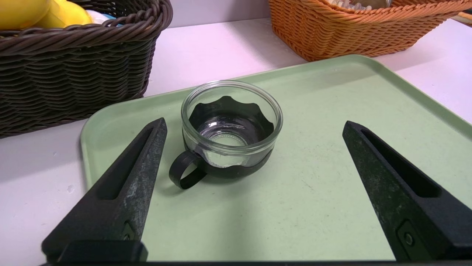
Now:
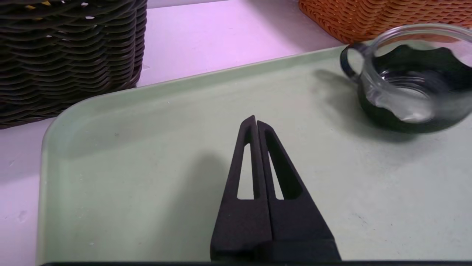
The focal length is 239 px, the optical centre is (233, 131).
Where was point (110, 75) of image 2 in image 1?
[127, 88]
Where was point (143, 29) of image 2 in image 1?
[152, 54]
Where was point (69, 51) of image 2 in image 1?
[105, 72]
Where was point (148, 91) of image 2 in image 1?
[155, 100]
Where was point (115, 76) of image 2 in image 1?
[130, 88]
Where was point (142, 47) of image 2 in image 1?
[150, 67]
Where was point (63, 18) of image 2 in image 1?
[108, 53]
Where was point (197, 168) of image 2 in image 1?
hidden
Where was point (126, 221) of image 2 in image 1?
hidden
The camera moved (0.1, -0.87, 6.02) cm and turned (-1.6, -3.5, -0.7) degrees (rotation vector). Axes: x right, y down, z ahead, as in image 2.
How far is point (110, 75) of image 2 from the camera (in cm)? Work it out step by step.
Match in image 1: (127, 88)
Lens distortion: small
With the camera's turn undone = (127, 88) rotated by (1.6, 3.5, 0.7) degrees = (144, 81)
Parallax in x = 144 - 110 = 34 px
Pixels from centre = 144 - 233 = -89 px
Depth = (focal length * move right - pixels from centre * move ahead) / parallax = (239 * 0.1 - (-89) * 6.02) / 34 = (23.9 - (-535.78)) / 34 = 559.68 / 34 = 16.5 cm
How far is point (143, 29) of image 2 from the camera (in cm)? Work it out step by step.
Match in image 1: (152, 54)
Lens distortion: small
With the camera's turn undone = (152, 54) rotated by (1.6, 3.5, 0.7) degrees = (168, 47)
Parallax in x = 168 - 143 = 25 px
Pixels from centre = 168 - 233 = -65 px
Depth = (focal length * move right - pixels from centre * move ahead) / parallax = (239 * 0.1 - (-65) * 6.02) / 25 = (23.9 - (-391.3)) / 25 = 415.2 / 25 = 16.6 cm
